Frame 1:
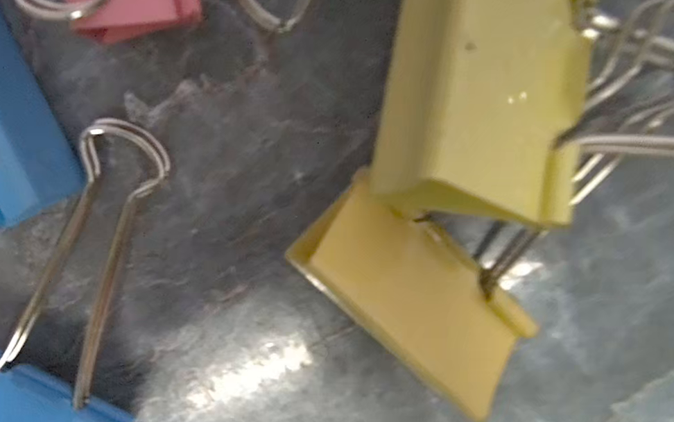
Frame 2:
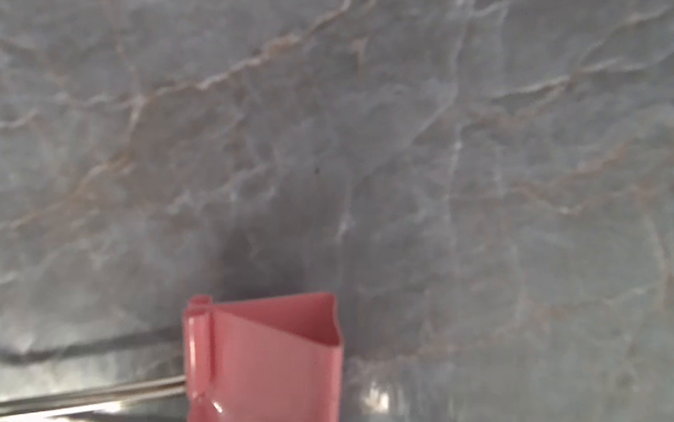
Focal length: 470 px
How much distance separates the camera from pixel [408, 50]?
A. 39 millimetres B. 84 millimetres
B

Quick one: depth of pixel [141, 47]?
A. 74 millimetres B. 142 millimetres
A

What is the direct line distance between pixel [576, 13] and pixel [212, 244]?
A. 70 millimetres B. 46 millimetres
A

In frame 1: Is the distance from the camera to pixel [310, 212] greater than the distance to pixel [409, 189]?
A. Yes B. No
A

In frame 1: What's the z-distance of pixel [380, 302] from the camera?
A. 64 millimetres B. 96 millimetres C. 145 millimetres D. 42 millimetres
B

